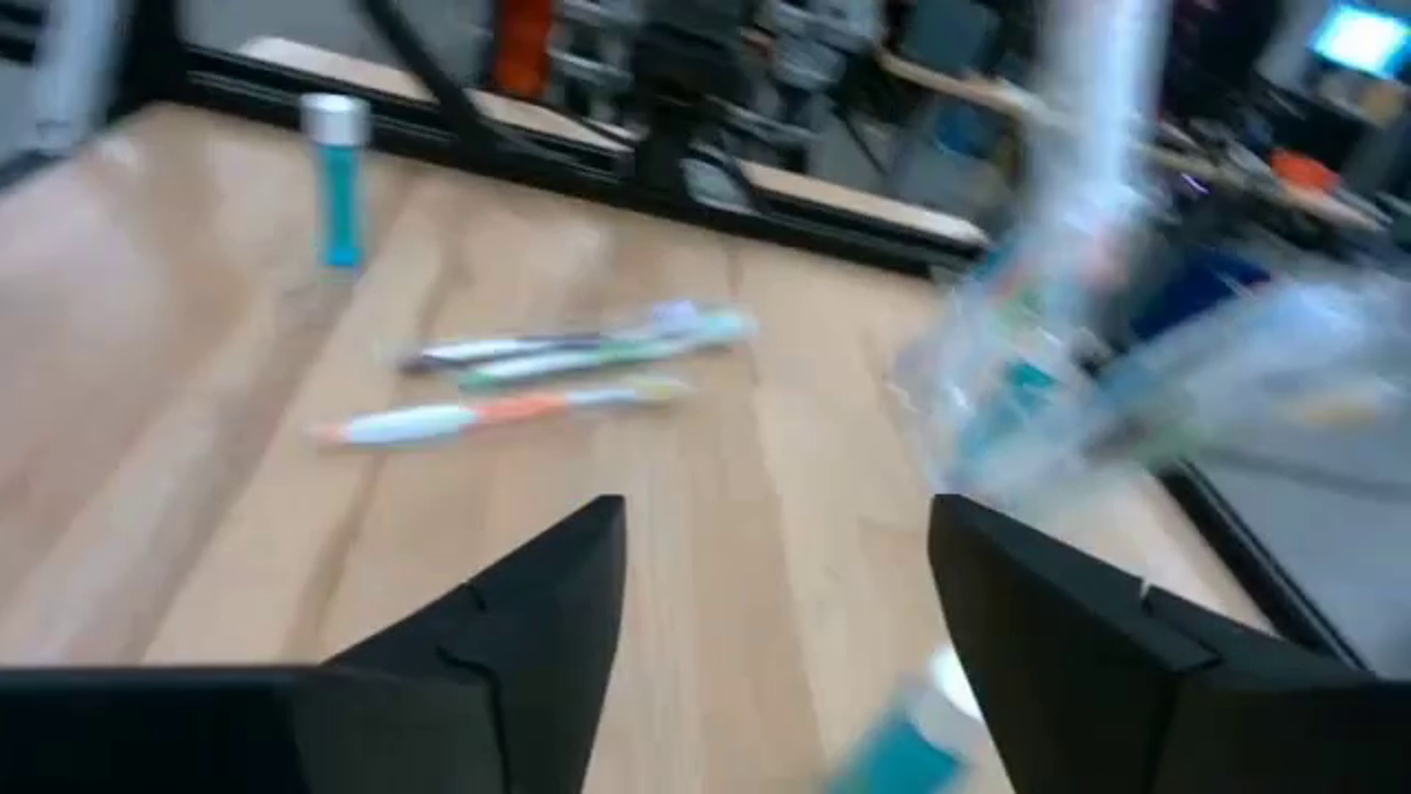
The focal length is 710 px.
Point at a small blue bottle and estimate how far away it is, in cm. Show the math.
Location: (336, 113)
Opposite edges: (333, 95), (349, 266)
Span in pixels = √((349 − 333)² + (266 − 95)²) = 172 px
Physical span ≈ 9.4 cm
Depth = focal length × physical span / span in pixels = 710 × 9.4 / 172 = 38.8 cm
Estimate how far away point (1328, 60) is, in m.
4.21
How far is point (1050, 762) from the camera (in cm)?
7.5
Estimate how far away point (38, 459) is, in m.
0.27
